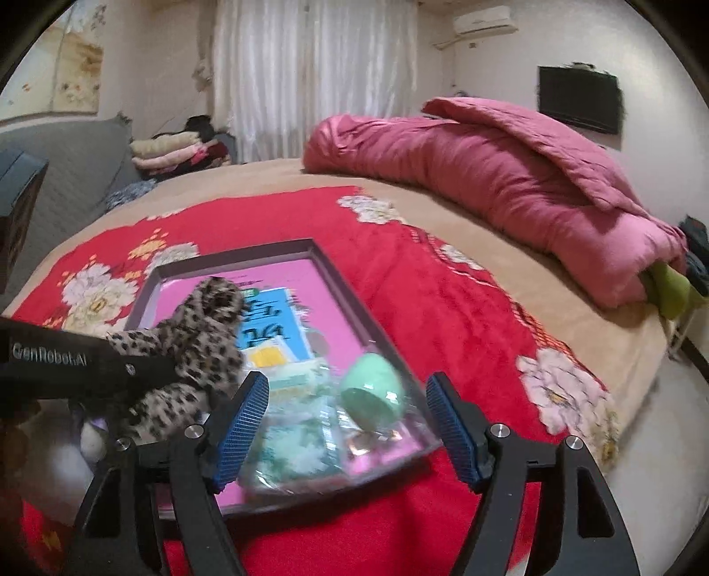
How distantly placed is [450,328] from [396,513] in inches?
6.98

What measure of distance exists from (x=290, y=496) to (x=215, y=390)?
73mm

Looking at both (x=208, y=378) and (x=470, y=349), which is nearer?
(x=208, y=378)

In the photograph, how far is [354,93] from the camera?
2.276m

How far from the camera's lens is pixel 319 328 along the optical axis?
10.14 inches

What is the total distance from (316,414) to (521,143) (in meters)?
0.637

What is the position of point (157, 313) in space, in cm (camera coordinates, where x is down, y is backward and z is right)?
(1.2, -26.1, -22.4)

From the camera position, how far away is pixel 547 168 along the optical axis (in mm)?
383

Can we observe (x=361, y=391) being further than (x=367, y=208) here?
No

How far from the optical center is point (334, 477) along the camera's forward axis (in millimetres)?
107

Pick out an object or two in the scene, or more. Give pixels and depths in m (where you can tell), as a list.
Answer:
- red flowered blanket (443, 310): 0.279 m
- tissue pack (292, 380): 0.143 m
- clear bag (309, 443)
- rolled pink quilt (508, 177): 0.451 m
- green egg-shaped sponge (372, 376): 0.164 m

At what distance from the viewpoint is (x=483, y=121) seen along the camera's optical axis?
524 millimetres

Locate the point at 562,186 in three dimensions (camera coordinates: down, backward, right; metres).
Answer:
(-0.215, -0.355, 0.390)

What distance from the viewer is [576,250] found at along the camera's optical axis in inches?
12.44

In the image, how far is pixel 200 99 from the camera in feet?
6.001

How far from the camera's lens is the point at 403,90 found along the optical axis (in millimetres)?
2384

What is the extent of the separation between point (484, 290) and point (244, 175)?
1152mm

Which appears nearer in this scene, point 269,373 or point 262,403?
point 262,403
